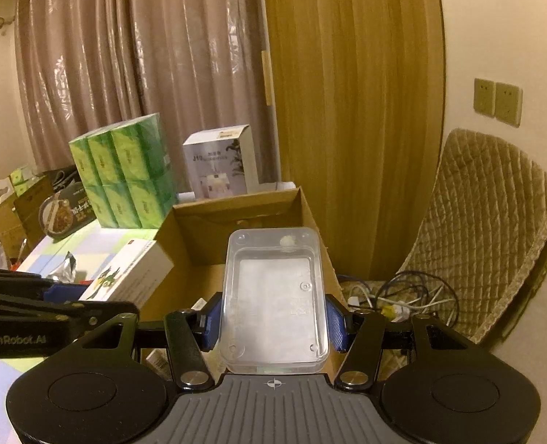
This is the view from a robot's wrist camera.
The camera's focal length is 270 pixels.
I want to know how far pixel [119, 173] is from pixel [500, 212]. Measure in cm. Roughly is fine.
84 cm
I want to know how far pixel [188, 351] is from pixel [279, 41]. Measure in cm. Roughly is fine.
71 cm
I want to know how far pixel [392, 257] is from pixel [132, 136]. Measure in cm. Roughly is fine.
90 cm
From where the camera is, is pixel [119, 173] the more distant one compared to pixel [268, 354]? Return a boolean.
true
How far back from the lens is pixel [392, 257] in cm? Roughly is fine.
93 cm
Report the depth value at pixel [279, 41]. Measure in cm. Roughly is fine.
58 cm
How much distance separates the camera from pixel [188, 351] in cm? Roughly is fine.
7 cm
